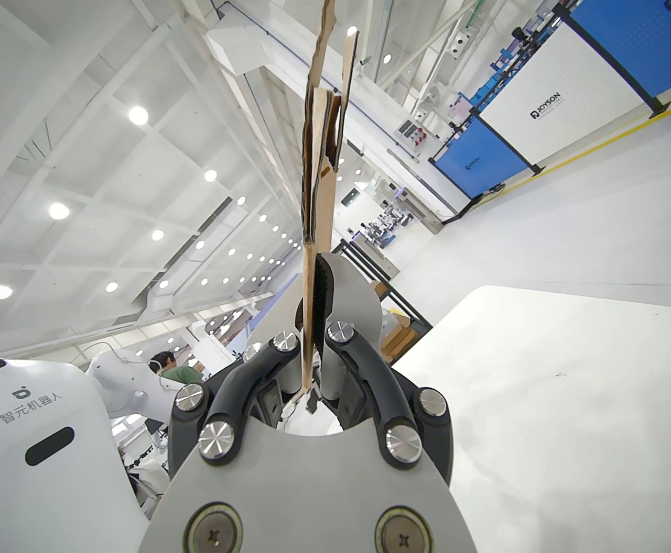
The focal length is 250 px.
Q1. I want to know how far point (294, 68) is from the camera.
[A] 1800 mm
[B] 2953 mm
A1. B

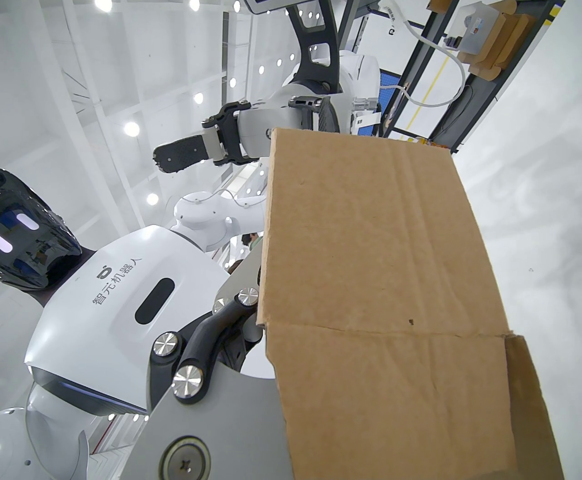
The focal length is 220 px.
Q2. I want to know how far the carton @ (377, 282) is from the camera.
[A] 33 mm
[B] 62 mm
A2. B

